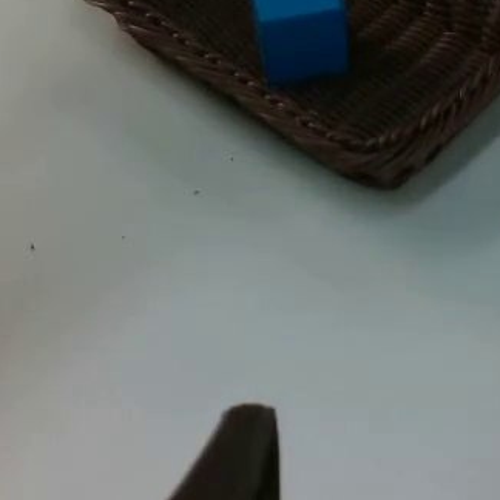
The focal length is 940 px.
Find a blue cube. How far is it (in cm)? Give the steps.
Pixel: (300, 10)
Opposite edges: (257, 28), (346, 13)
Size in pixels = √((346 - 257)² + (28 - 13)²) = 90 px
Actual size ≈ 5.1 cm
Depth = focal length · actual size / size in pixels = 940 · 5.1 / 90 = 53.3 cm
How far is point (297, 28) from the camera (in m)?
0.53
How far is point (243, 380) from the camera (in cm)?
44.7
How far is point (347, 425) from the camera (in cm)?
43.0
